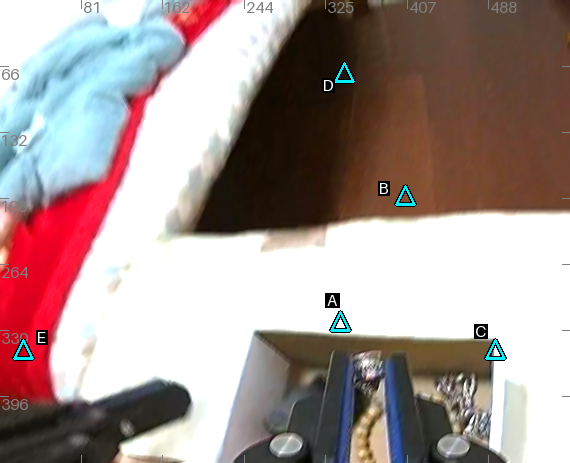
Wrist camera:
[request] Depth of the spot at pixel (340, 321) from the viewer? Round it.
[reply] 35 cm
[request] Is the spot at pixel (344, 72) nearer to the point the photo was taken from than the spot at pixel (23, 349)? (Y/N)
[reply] N
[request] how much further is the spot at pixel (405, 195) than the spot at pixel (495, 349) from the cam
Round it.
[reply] 80 cm
